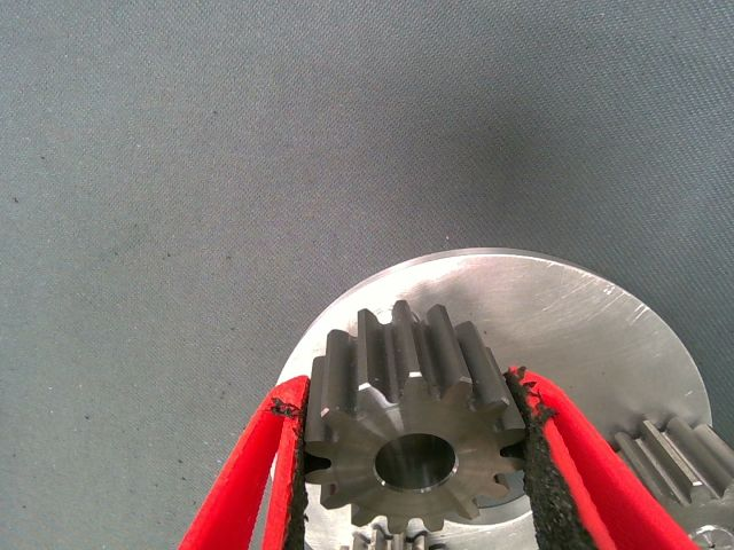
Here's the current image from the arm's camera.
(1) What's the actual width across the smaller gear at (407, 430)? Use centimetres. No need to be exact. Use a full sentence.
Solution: Width-wise, the smaller gear at (407, 430) comes in at 4 centimetres.
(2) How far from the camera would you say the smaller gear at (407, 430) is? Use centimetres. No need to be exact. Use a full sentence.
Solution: The distance between the lens and the smaller gear at (407, 430) is 8 centimetres.
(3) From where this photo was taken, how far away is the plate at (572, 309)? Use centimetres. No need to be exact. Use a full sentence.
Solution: Relative to the camera, the plate at (572, 309) sits at a depth of 12 centimetres.
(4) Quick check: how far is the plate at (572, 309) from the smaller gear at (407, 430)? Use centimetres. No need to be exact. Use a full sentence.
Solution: A straight line from the plate at (572, 309) to the smaller gear at (407, 430) would be 7 centimetres long.
